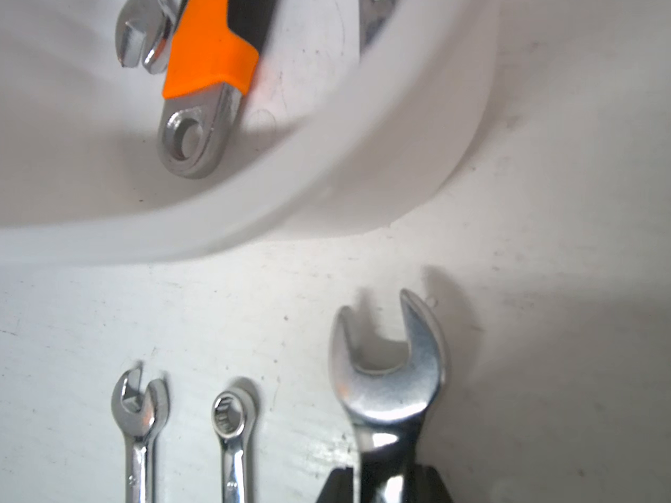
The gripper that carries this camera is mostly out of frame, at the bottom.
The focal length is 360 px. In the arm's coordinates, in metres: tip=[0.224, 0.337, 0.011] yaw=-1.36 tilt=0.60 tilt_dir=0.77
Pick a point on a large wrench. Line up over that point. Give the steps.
Large wrench: at (387, 375)
Spot straight below the gripper: (377, 486)
Gap right in the image ≈ 0.004 m
Gap up in the image ≈ 0.029 m
Image right, in the arm's axes = (cos(yaw), sin(yaw)) = (cos(-1.36), sin(-1.36)) = (0.209, -0.978)
Image up, in the arm's axes = (-sin(yaw), cos(yaw)) = (0.978, 0.209)
Move = gap right × image right + gap up × image up = 0.004 × (0.209, -0.978) + 0.029 × (0.978, 0.209) = (0.029, 0.002) m
Goal = tip + move = (0.224, 0.337) + (0.029, 0.002) = (0.253, 0.339) m
Length of the move = √(0.029² + 0.002²) = 0.029 m
Already lined up (within 0.02 m)? 0.029 ≥ 0.02, so no
